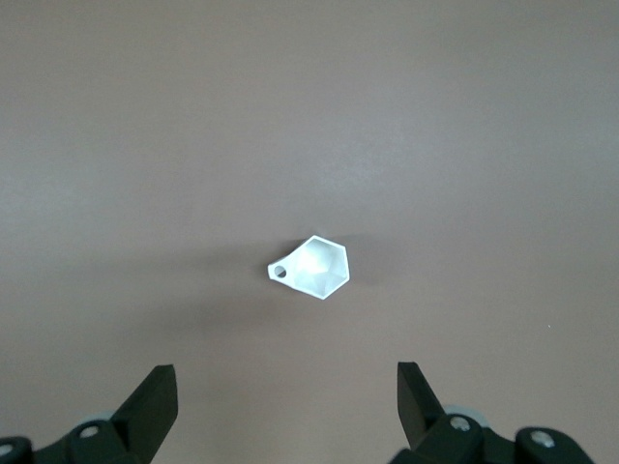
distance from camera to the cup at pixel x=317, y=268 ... 59 cm
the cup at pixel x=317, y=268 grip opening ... 10 cm
